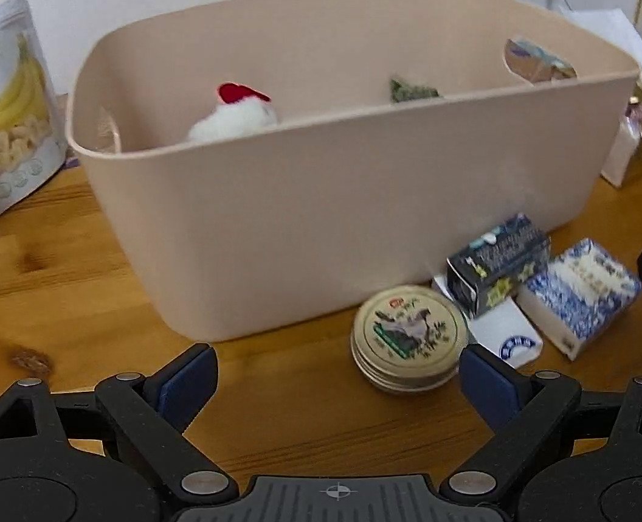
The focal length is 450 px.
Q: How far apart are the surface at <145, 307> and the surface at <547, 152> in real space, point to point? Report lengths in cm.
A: It comes to 21.9 cm.
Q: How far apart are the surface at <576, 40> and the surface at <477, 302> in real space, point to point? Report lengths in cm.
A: It comes to 19.1 cm.
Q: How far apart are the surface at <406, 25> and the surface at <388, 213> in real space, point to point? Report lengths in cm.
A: It comes to 22.5 cm.
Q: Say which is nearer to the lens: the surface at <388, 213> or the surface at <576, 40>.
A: The closer one is the surface at <388, 213>.
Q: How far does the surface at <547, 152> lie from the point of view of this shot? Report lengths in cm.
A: The depth is 18.6 cm.
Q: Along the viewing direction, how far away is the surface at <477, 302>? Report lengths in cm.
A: Close to 19.3 cm.
